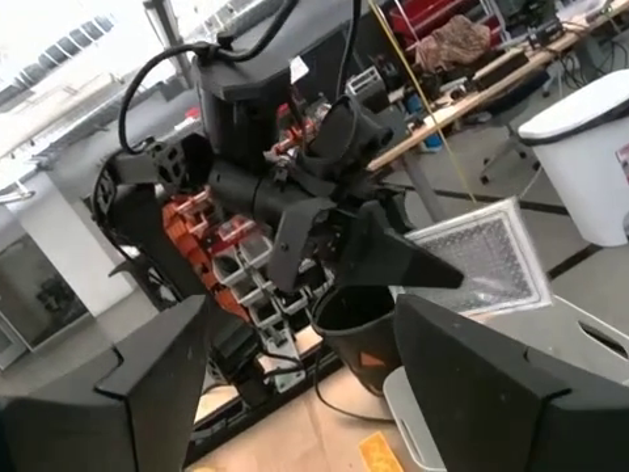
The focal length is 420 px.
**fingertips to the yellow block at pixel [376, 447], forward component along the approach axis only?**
approx. 25.2 centimetres

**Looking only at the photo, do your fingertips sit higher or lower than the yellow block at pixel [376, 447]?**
higher

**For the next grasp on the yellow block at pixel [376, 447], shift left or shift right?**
right

